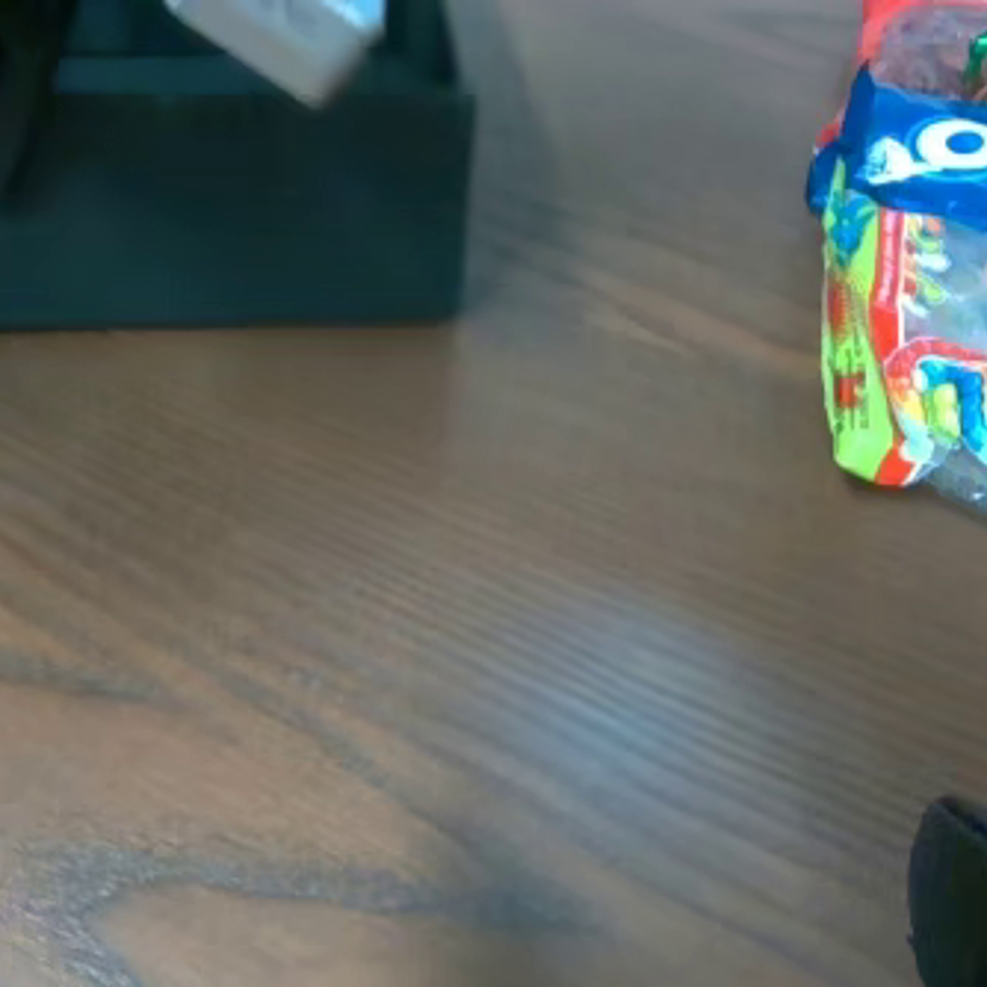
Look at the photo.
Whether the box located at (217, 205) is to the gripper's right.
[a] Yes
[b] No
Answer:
b
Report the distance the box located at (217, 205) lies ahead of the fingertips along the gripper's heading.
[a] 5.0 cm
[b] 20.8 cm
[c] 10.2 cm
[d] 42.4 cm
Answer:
b
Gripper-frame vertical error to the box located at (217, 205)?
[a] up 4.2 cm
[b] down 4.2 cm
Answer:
a
